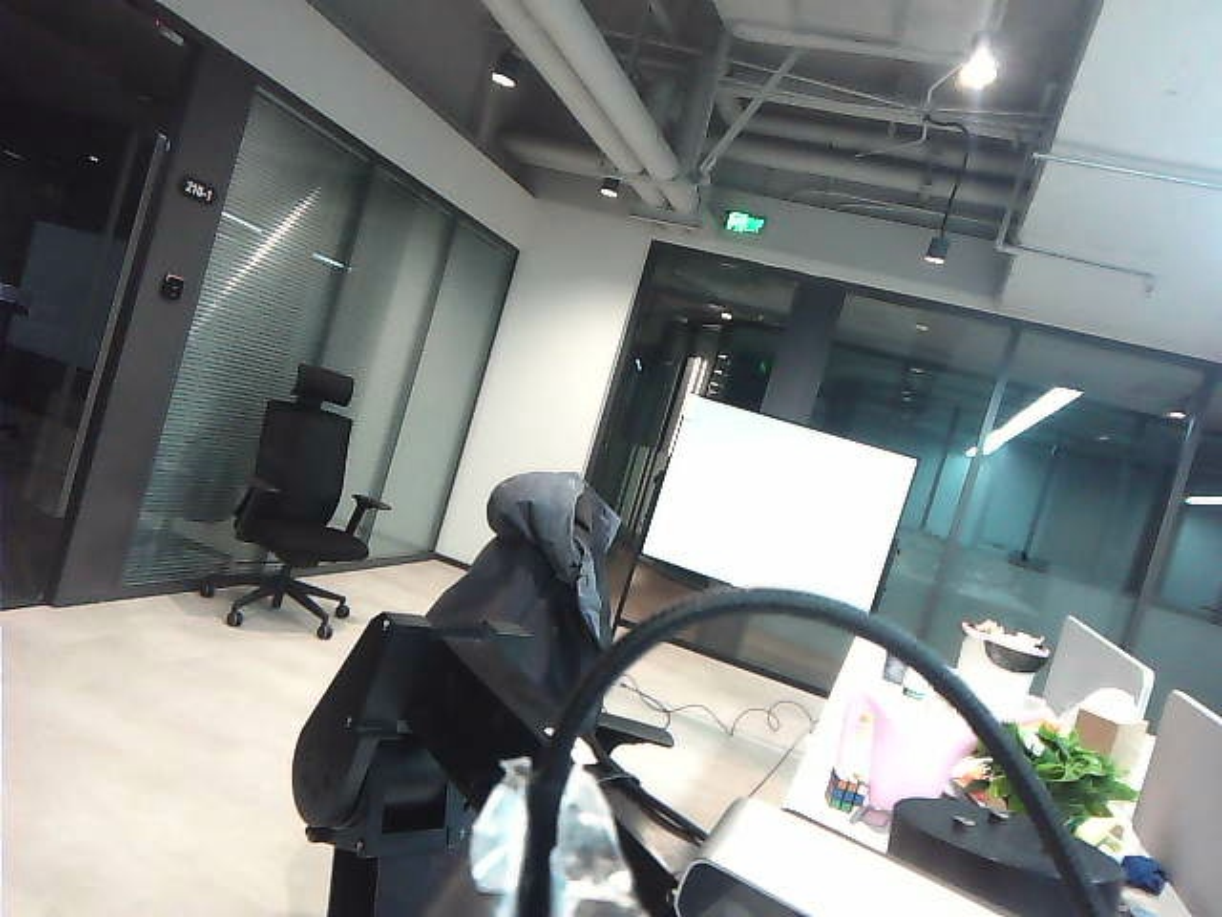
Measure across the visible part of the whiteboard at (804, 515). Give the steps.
True size: about 80.1 cm
Opposite edges: (665, 476), (890, 540)
Size in pixels = sqrt((890 - 665)^2 + (540 - 476)^2) = 234 px
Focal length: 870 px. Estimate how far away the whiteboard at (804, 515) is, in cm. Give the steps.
Distance = focal length * true size / size in pixels = 870 * 80.1 / 234 = 297.8 cm
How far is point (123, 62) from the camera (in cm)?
293.7
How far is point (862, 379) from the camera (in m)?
4.502
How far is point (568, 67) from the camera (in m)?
3.251
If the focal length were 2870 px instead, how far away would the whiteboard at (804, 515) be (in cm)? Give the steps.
Distance = focal length * true size / size in pixels = 2870 * 80.1 / 234 = 982.4 cm
